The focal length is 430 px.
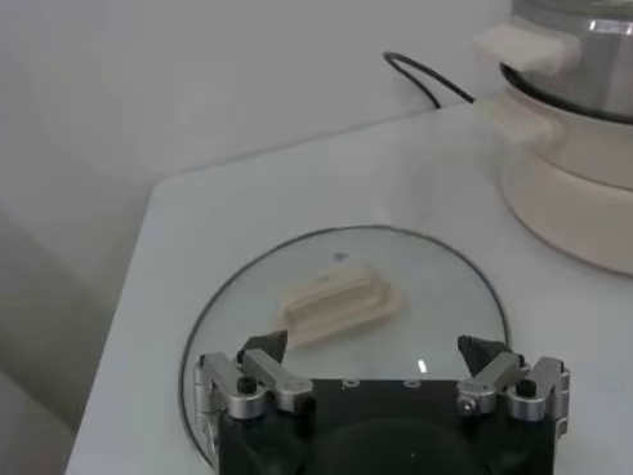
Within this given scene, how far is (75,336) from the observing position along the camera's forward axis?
80.1cm

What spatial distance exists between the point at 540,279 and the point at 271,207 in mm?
324

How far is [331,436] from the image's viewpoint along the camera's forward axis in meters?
0.132

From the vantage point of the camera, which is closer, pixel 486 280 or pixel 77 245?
pixel 486 280

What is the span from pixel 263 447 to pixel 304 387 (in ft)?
0.090

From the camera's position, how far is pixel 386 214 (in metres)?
0.482

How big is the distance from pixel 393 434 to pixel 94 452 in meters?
0.304

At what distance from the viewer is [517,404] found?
141 millimetres

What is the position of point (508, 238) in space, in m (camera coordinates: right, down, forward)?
(0.192, 0.001, 0.411)

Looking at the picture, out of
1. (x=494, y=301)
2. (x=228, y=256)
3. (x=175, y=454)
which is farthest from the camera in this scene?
(x=228, y=256)

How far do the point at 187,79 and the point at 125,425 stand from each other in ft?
1.435

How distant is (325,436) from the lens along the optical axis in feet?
0.435

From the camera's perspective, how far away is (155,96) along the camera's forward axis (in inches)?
23.55

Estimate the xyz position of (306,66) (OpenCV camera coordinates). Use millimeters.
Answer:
(-13, -240, 604)

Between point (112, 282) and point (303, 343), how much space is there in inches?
20.69

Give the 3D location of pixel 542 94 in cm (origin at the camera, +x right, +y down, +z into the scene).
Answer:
(17.6, -11.1, 31.9)

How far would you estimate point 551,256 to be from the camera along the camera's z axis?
14.99 inches

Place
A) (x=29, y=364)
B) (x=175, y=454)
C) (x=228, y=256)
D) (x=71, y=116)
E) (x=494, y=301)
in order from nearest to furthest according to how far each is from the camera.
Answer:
(x=175, y=454), (x=494, y=301), (x=228, y=256), (x=71, y=116), (x=29, y=364)

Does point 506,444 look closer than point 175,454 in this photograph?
Yes

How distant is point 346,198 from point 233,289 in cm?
18.0

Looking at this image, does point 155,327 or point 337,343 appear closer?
point 337,343

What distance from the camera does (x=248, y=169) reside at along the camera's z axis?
2.087 feet

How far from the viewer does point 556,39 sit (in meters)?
0.280
